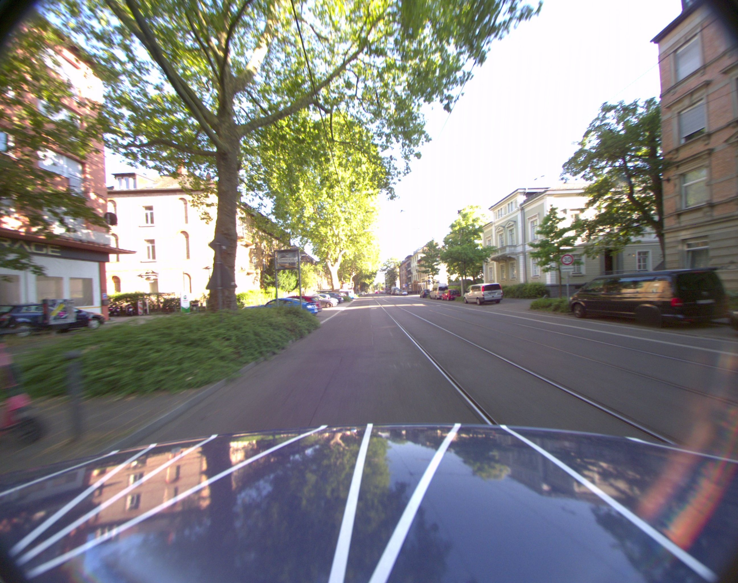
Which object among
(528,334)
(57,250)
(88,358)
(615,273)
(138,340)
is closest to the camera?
(88,358)

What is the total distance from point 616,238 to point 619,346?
17.9 m

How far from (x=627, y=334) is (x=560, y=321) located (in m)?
3.39

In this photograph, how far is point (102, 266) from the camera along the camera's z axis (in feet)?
53.4

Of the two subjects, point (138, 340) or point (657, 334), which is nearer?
point (138, 340)

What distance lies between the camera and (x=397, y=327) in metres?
11.5

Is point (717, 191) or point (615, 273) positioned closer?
point (717, 191)

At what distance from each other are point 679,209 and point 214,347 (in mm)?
22193

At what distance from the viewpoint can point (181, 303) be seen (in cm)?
2288

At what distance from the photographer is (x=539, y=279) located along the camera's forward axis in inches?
998

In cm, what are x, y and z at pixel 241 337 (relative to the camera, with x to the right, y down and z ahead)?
(-300, 100, 600)

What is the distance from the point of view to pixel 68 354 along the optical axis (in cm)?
465

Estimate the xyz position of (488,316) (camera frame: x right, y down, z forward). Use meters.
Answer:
(6.62, 1.23, 14.55)

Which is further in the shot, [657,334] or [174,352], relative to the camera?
[657,334]

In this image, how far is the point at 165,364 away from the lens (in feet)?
14.9

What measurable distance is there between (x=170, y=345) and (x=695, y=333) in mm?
14850

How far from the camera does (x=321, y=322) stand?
15184mm

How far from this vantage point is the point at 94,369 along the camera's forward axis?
423 cm

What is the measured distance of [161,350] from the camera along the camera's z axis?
4.88 m

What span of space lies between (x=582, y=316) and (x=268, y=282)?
37375mm

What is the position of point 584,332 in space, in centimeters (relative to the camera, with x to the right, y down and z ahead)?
(751, 132, 911)

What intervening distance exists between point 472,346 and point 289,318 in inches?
265

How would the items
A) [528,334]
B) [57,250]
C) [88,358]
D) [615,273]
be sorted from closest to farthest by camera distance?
[88,358] → [528,334] → [57,250] → [615,273]
